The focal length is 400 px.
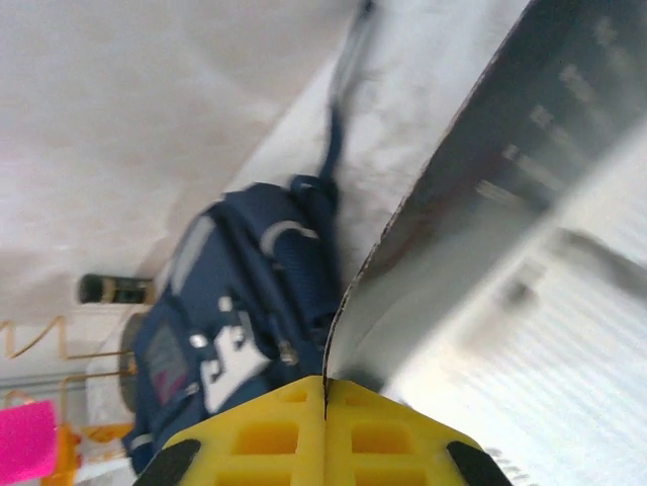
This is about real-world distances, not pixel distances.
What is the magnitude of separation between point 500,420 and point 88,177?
449 mm

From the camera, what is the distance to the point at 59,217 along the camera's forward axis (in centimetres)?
46.7

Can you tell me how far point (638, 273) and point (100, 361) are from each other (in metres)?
0.886

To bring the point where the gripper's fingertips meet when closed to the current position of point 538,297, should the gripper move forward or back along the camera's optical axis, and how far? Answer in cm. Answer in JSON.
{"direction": "forward", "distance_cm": 11.1}

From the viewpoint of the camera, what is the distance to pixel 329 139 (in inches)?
14.92

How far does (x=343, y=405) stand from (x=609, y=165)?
0.627 feet

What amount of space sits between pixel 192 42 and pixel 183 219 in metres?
0.261

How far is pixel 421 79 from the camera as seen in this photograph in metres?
0.316

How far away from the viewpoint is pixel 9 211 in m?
0.433

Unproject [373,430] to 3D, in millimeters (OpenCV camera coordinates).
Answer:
(9, 33, 71)

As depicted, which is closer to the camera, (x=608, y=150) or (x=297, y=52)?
(x=608, y=150)

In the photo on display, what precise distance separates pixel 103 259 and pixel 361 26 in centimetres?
46.2

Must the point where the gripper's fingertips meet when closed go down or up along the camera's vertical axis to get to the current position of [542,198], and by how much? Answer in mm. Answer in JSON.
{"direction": "up", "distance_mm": 59}

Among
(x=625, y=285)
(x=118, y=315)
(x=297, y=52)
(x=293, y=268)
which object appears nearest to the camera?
(x=625, y=285)

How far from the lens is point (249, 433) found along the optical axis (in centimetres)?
7.1

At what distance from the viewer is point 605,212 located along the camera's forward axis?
0.192m

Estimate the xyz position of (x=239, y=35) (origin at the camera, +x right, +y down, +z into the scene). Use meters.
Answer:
(-0.075, -0.187, 0.352)

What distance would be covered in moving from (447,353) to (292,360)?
0.119 meters

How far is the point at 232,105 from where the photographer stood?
41.5 centimetres

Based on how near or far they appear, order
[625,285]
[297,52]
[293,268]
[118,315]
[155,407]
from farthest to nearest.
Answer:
[118,315]
[155,407]
[297,52]
[293,268]
[625,285]

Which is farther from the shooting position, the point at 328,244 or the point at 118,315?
the point at 118,315

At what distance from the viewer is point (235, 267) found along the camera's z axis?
36.0 centimetres

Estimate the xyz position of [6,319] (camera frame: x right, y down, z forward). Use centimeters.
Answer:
(-49.3, 11.4, 61.3)

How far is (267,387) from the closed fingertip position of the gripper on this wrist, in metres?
0.234

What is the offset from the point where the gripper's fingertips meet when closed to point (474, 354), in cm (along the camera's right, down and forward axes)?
(8.3, 2.4, 12.5)

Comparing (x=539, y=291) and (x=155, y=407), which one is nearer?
(x=539, y=291)

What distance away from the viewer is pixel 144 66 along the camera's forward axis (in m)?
0.347
